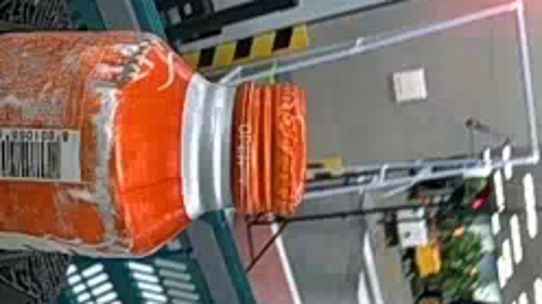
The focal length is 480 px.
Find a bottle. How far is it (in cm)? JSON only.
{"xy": [42, 141], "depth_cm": 12.5}
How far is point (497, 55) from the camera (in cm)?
186.1
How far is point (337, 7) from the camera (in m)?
1.996
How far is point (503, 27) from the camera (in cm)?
181.5
